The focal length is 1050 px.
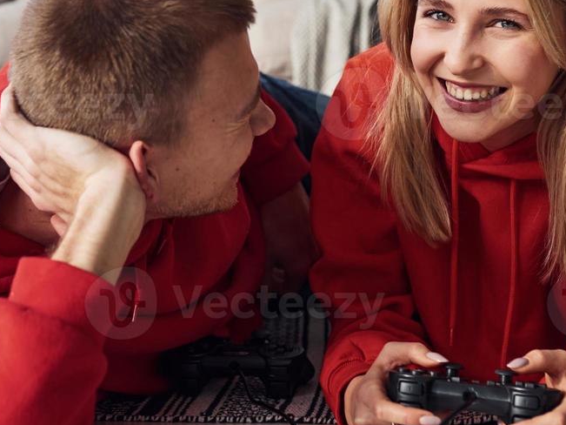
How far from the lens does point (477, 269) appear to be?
1.21 m

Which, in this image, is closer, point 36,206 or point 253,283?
point 36,206

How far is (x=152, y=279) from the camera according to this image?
3.67 feet

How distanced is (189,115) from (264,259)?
1.60 ft

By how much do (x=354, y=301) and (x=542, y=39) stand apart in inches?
14.3

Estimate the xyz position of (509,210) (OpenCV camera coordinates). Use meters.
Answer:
(0.25, 0.00, 1.17)

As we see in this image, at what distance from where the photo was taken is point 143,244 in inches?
42.4

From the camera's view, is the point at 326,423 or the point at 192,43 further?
the point at 326,423

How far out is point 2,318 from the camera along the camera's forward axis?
0.83 meters

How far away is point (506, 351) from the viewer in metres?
1.20

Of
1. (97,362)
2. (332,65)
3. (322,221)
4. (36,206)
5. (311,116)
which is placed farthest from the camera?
(332,65)

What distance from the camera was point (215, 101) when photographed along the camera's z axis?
3.13 ft

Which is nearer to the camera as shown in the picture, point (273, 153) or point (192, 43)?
point (192, 43)

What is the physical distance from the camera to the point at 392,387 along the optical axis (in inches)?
39.7

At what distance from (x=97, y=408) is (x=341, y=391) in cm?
33

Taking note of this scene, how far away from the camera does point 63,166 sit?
35.6 inches

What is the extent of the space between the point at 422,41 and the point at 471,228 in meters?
0.24

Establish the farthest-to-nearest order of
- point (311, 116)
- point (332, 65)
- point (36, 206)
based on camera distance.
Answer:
point (332, 65), point (311, 116), point (36, 206)

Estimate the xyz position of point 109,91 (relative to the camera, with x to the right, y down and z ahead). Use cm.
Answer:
(-15, -10, 90)

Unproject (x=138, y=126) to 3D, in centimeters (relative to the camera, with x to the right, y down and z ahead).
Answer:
(-13, -8, 92)

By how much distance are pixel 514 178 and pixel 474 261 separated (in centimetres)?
12

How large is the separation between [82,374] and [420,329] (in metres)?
0.50

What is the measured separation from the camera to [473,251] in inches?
47.6
